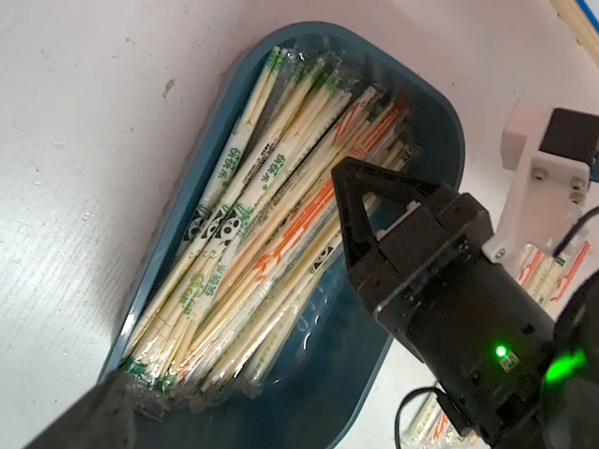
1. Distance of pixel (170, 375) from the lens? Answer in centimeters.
29.9 centimeters
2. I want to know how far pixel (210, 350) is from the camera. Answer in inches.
12.4 inches
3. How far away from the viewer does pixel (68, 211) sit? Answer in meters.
0.269 meters
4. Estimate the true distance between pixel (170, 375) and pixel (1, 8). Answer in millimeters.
207 millimeters
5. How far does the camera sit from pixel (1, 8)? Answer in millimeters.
222 millimeters
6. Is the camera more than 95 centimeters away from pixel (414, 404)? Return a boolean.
false
